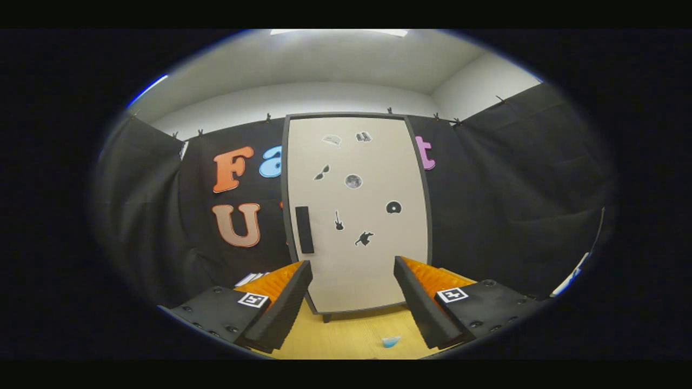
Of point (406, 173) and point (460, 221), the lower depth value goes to point (406, 173).
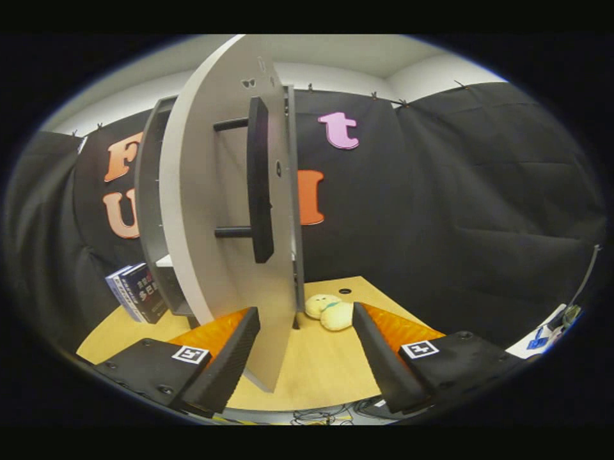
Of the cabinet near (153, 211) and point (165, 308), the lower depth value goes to the cabinet near (153, 211).
